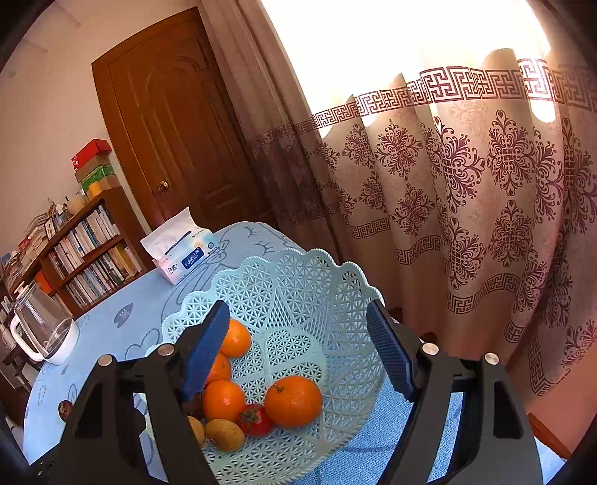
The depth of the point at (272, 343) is 20.6 cm.
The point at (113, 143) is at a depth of 98.6 cm.
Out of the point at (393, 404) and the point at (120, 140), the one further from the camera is the point at (120, 140).
